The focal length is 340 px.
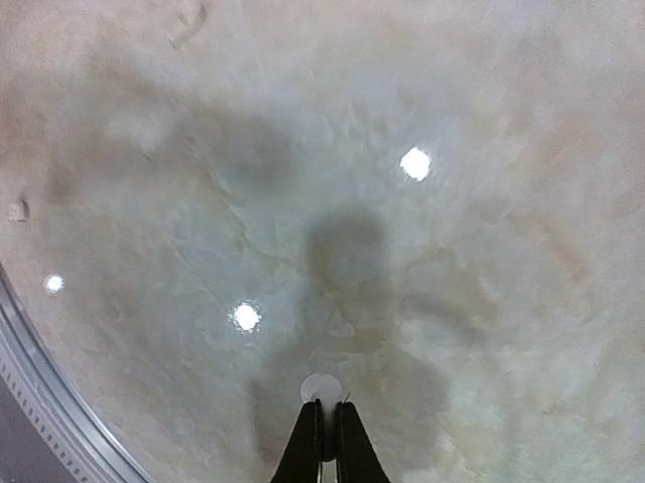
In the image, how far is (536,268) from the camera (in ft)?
0.493

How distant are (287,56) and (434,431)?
0.719 feet

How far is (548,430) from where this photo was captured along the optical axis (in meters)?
0.154

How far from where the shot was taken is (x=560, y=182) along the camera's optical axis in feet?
0.473

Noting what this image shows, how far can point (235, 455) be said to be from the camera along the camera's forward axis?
0.623ft

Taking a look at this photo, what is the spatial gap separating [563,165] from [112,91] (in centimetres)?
27.1

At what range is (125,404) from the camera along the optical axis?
0.203 meters

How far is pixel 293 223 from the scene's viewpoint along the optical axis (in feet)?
0.555

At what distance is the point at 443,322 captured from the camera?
6.33 inches

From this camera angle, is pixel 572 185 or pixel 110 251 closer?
pixel 572 185

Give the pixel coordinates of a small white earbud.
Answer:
[323, 387]

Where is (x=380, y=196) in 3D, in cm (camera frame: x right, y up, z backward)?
(2.7, 2.1, -16.1)

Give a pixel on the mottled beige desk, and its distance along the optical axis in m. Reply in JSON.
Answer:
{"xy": [474, 242], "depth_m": 0.155}

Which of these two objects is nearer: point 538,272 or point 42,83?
point 538,272

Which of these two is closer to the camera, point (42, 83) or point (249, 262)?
point (249, 262)

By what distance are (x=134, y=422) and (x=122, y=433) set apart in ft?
0.081

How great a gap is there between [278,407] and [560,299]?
0.166 m

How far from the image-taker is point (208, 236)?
0.178m

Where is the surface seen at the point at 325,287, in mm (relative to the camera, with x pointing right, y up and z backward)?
(1, -23, -169)
